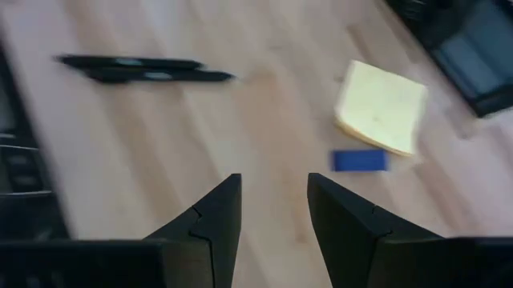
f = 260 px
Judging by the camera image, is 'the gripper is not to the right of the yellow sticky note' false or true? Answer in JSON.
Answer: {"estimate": "true"}
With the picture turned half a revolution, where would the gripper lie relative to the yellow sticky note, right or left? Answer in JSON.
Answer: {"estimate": "right"}
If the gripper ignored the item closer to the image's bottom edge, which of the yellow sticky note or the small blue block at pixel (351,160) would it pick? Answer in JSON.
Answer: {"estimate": "the yellow sticky note"}
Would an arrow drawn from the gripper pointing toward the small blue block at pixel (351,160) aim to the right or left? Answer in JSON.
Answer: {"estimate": "right"}
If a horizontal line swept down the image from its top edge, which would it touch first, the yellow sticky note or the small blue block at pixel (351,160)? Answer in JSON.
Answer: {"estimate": "the yellow sticky note"}
